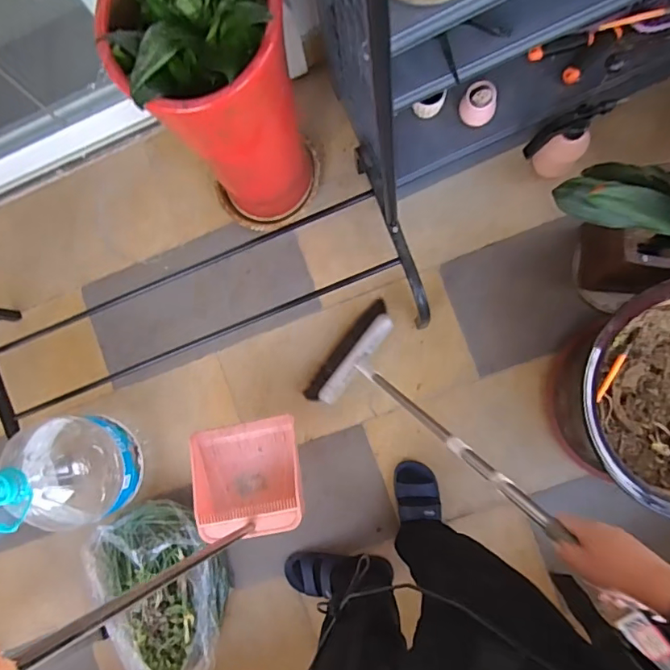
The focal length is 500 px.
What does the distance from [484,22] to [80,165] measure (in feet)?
3.336

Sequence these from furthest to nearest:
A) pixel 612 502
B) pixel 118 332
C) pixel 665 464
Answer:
pixel 118 332
pixel 612 502
pixel 665 464

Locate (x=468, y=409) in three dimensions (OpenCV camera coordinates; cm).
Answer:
(32.1, 19.0, 120.2)

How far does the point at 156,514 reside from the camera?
1.158 m

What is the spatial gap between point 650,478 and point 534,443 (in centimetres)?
25.5

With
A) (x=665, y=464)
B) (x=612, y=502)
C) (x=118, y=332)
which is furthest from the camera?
(x=118, y=332)

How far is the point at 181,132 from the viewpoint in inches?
35.93

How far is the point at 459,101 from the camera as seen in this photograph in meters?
1.129

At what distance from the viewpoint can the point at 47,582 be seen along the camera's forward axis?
117.3 centimetres

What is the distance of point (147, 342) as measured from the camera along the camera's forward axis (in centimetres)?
126.9

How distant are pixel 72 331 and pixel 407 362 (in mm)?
840

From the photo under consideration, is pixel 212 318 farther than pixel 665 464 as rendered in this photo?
Yes

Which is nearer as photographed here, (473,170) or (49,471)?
(49,471)

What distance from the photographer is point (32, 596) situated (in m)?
1.161

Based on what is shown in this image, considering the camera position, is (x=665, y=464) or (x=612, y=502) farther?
(x=612, y=502)

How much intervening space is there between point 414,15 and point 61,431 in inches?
39.56

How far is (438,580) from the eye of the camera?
105.1cm

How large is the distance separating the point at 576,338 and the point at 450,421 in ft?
1.112

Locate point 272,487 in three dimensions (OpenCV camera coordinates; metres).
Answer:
(-0.138, 0.344, 1.067)

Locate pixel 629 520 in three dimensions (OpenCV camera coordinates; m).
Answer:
(0.645, 0.413, 1.067)

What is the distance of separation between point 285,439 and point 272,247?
0.491 m

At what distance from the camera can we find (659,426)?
3.230ft

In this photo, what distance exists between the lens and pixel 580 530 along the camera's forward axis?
537 millimetres
